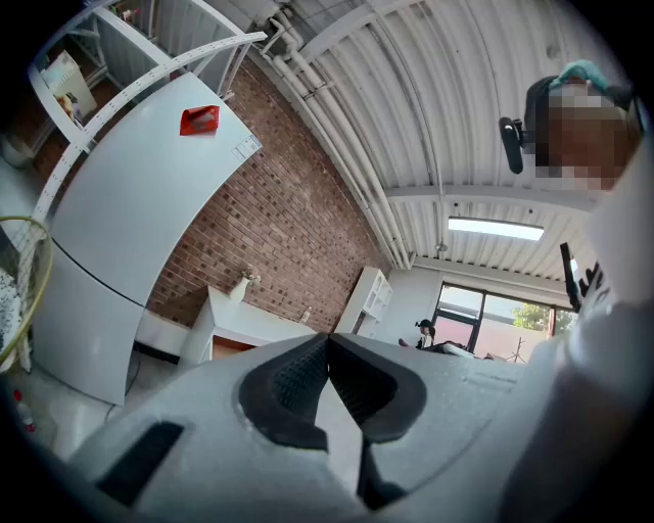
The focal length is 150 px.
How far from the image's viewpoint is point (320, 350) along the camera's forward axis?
0.092m

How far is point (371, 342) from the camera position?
0.291 ft

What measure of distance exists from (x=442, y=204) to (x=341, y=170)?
53.91 inches

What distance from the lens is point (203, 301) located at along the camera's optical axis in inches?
40.07

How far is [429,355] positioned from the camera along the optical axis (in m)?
0.064

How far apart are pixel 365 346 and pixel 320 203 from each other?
5.806ft

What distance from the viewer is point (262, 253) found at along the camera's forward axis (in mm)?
1333

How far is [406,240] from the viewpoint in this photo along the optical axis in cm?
299.6

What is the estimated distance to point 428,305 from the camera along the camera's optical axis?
2.739 metres

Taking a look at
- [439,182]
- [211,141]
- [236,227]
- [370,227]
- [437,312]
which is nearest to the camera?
[211,141]

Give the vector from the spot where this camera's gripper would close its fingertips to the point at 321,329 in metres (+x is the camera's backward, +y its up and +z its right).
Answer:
(-1.992, -0.964, -0.095)

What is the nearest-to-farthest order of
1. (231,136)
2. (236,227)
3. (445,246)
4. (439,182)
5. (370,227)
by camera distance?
(231,136) < (236,227) < (439,182) < (445,246) < (370,227)

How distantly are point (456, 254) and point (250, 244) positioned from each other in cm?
349.2

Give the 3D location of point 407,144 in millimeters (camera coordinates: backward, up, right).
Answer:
(-1406, 1298, 904)

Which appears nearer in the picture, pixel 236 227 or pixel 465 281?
pixel 236 227

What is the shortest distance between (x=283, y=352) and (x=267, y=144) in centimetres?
160.9

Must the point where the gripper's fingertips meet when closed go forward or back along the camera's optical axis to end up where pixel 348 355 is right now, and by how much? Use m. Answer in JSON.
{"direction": "back", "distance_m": 0.029}

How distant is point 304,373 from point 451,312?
3878mm

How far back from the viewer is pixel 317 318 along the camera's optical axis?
2.004m

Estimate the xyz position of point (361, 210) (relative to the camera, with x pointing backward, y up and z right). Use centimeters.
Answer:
(-231.6, 74.4, 52.5)

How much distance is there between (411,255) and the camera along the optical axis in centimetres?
326.0

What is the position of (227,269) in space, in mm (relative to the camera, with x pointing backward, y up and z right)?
(-1131, -86, -814)

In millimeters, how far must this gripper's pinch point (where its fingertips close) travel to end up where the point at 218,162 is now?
728

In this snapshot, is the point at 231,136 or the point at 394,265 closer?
the point at 231,136

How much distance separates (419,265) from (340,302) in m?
2.124

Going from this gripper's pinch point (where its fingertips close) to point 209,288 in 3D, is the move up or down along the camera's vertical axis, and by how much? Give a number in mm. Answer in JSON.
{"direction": "down", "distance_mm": 172}

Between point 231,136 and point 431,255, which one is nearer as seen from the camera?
point 231,136
